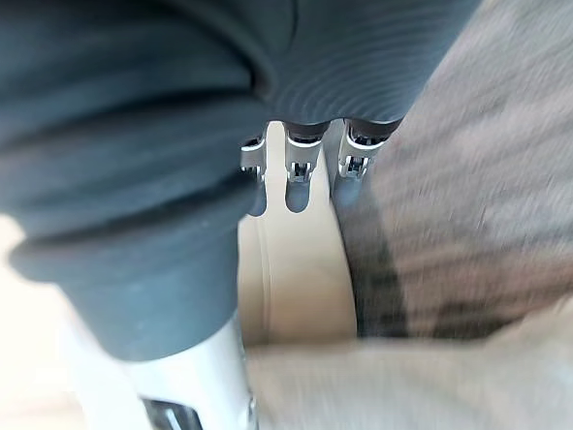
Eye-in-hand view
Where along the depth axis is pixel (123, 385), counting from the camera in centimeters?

10.4 centimetres

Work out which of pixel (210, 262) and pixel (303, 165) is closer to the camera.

pixel (210, 262)

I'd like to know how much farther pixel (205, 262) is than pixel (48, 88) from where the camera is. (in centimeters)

2.0 centimetres

